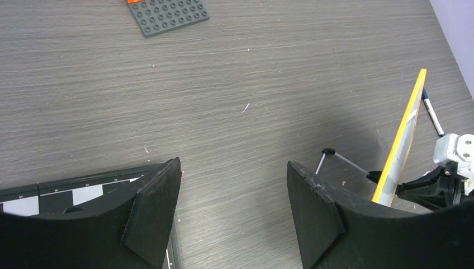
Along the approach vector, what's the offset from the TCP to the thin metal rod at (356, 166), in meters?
0.185 meters.
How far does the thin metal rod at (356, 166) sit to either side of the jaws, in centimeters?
Right 24.6 centimeters.
